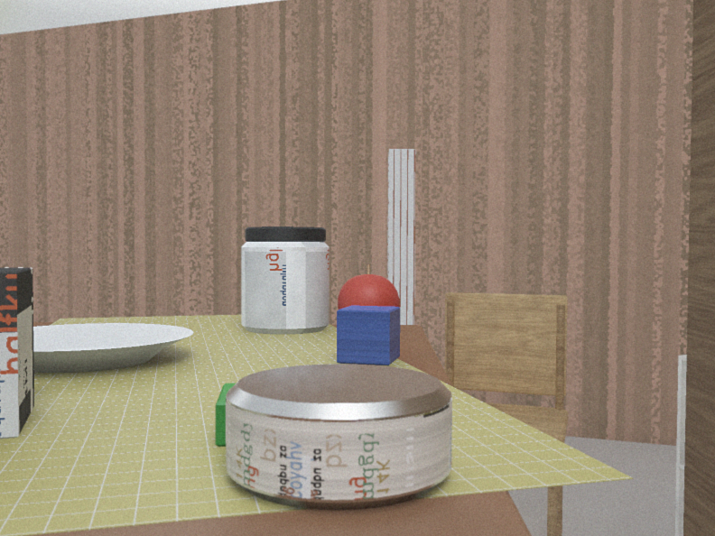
[INFO] estimated depth of the plate at (100, 339): 57.2 cm.
[INFO] nearest pick (the can at (338, 435), the cube at (367, 335)): The can.
[INFO] deeper object, pixel (407, 286) vs the jar at (285, 280): Pixel (407, 286).
[INFO] depth to pixel (305, 249): 67.7 cm.
